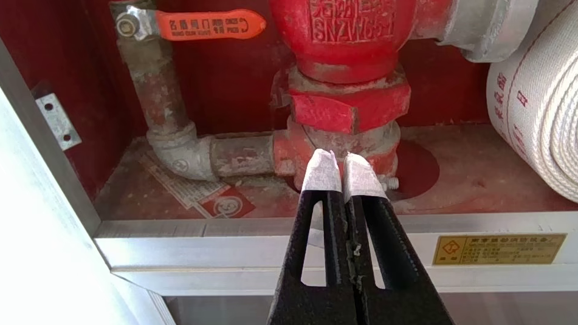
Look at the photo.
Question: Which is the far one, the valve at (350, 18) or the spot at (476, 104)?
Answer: spot at (476, 104)

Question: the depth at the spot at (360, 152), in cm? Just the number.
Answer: 30.2

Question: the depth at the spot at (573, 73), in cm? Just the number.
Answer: 23.5

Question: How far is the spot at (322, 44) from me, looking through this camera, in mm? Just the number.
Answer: 246

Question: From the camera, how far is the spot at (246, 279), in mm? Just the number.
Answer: 327

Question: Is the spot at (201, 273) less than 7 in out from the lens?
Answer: no

